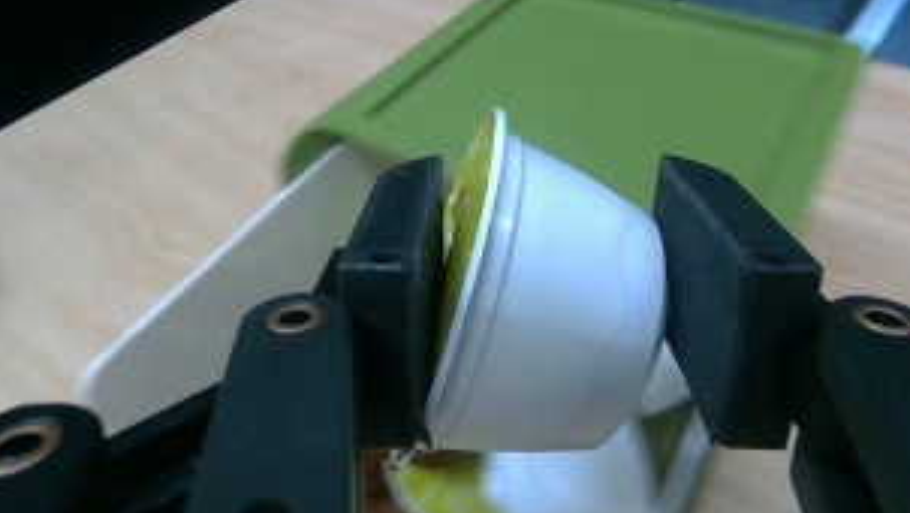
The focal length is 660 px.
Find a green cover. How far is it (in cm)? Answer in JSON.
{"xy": [634, 76], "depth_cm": 21.6}
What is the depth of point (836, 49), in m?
0.213
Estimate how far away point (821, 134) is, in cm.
18.1
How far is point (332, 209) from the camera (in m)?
0.218
